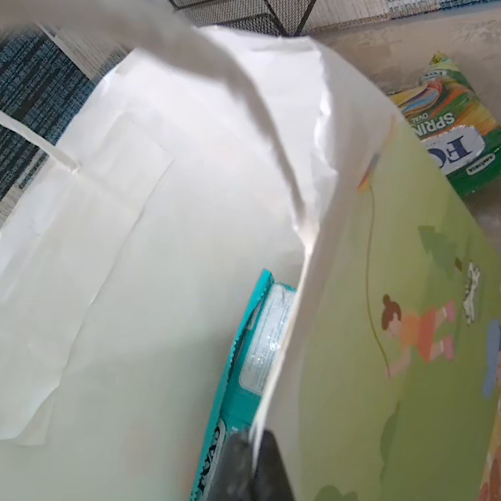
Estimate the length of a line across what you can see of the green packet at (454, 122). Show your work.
Real size ≈ 10.7 cm
Edge pixels: (421, 77), (495, 177)
Apparent size = √((495 - 421)² + (177 - 77)²) = 124 px
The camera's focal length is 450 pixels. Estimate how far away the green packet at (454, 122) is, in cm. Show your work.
Depth = focal length · real size / apparent size = 450 · 10.7 / 124 = 38.8 cm
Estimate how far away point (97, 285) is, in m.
0.24
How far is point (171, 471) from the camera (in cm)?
25.6
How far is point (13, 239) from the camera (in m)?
0.22
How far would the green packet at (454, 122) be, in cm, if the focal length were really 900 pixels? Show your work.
Depth = focal length · real size / apparent size = 900 · 10.7 / 124 = 77.7 cm
